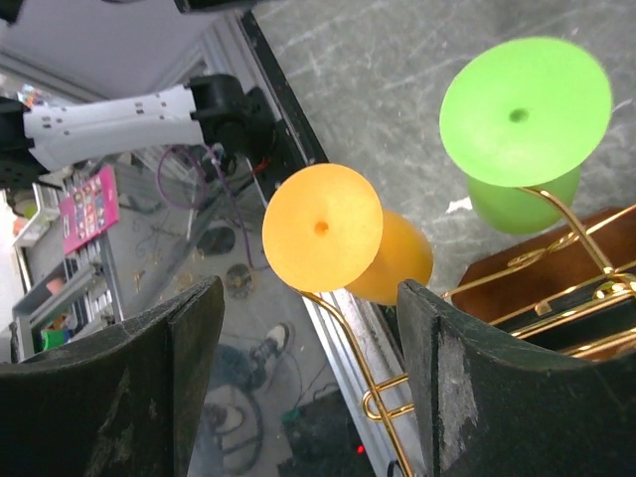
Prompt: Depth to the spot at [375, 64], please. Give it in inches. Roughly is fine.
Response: 22 inches

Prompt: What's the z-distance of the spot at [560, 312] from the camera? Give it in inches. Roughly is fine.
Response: 6 inches

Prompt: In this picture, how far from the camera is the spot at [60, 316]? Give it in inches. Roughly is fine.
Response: 38 inches

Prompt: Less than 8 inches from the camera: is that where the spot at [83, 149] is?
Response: no

